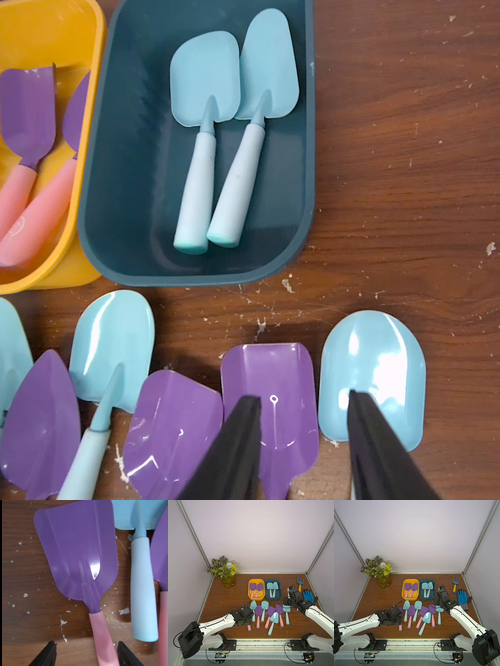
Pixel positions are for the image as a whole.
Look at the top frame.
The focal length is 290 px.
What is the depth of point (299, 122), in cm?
27.0
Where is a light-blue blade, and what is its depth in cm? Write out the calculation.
Pixel: (382, 353)
Edge pixels: (319, 375), (426, 383)
Span in pixels = sqrt((426 - 319)**2 + (383 - 375)**2) = 107 px
True span ~ 7.3 cm
Depth = focal length * true span / span in pixels = 290 * 7.3 / 107 = 19.8 cm
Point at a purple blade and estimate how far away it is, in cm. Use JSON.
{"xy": [288, 377], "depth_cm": 21.1}
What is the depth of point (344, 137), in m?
0.27
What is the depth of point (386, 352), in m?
0.21
